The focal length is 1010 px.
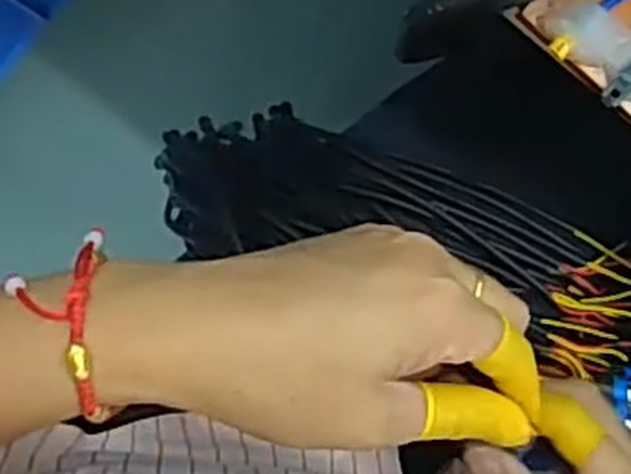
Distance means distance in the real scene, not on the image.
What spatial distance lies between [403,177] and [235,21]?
0.684 m

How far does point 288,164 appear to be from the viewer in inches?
19.56

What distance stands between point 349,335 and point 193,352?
0.156ft

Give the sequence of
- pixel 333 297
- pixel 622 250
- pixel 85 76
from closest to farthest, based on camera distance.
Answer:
1. pixel 333 297
2. pixel 622 250
3. pixel 85 76

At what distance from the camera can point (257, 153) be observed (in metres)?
0.499

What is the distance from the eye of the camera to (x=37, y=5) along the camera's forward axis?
1.093m

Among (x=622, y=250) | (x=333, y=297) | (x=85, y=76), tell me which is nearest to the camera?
(x=333, y=297)

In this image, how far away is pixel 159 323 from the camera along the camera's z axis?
335 millimetres

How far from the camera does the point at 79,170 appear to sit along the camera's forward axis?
3.851 feet

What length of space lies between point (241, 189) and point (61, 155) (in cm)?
70.7

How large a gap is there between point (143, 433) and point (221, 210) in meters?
0.106

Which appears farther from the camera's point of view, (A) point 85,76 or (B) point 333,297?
(A) point 85,76

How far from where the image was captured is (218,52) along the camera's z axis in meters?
1.146

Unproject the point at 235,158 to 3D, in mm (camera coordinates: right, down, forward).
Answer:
(-36, -38, 501)

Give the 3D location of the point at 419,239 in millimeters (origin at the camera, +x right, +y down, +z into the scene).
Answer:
(37, 1, 356)

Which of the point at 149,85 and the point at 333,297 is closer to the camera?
the point at 333,297

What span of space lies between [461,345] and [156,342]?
0.313 feet

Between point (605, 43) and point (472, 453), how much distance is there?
17.4 centimetres

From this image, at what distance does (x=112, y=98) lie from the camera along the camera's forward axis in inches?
45.65

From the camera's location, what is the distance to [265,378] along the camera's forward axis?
332 mm

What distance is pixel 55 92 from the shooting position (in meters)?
1.144

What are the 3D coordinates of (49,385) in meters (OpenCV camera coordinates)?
(-0.081, 0.046, 0.353)

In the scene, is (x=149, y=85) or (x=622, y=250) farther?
(x=149, y=85)
